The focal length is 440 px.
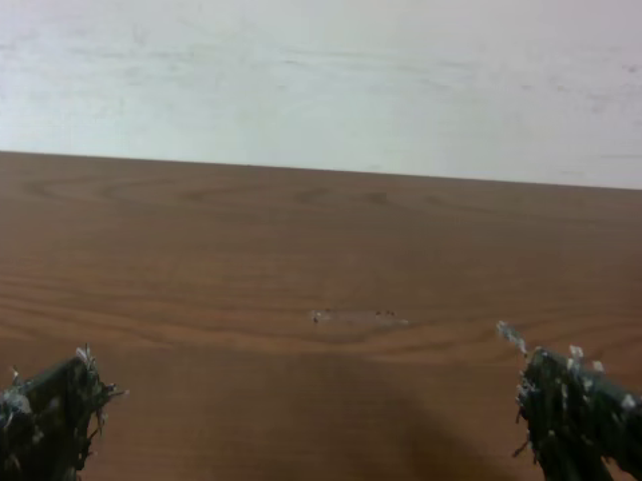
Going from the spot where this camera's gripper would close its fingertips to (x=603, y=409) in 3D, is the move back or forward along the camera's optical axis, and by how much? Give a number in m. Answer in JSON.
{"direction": "back", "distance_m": 0.023}

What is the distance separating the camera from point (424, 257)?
0.449m

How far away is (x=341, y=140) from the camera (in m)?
0.596

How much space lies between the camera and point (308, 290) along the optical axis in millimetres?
388

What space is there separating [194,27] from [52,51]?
0.614 feet

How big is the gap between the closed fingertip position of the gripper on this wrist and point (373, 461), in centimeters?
19.2

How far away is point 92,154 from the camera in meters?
0.596

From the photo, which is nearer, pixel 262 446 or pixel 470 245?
pixel 262 446

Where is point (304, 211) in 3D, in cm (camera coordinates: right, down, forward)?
(-2.0, -3.4, 50.9)

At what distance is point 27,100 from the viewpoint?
55.6cm

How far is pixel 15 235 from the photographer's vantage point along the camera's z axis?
418mm

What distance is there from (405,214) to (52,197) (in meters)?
0.419

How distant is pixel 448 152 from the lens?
609 mm

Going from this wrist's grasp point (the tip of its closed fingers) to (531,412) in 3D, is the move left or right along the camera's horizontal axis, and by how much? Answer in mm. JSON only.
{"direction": "right", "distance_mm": 47}

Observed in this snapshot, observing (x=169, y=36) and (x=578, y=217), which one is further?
(x=578, y=217)

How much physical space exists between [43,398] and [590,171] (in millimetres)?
709

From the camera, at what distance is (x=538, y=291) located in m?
0.417

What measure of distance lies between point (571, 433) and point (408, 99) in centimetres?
54.4

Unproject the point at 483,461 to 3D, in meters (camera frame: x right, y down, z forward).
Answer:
(0.097, 0.132, 0.264)

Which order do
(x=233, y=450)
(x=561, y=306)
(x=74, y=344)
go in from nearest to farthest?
(x=233, y=450)
(x=74, y=344)
(x=561, y=306)

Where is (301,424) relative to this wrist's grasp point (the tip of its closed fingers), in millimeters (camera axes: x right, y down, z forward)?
(-7, 82, 178)

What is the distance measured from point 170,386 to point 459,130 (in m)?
0.487

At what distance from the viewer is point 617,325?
0.385 m

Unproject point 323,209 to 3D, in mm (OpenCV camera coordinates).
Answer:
(2, -38, 519)

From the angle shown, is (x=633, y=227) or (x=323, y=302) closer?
(x=323, y=302)

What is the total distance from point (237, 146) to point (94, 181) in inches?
7.51

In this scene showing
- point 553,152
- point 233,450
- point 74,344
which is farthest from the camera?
point 553,152
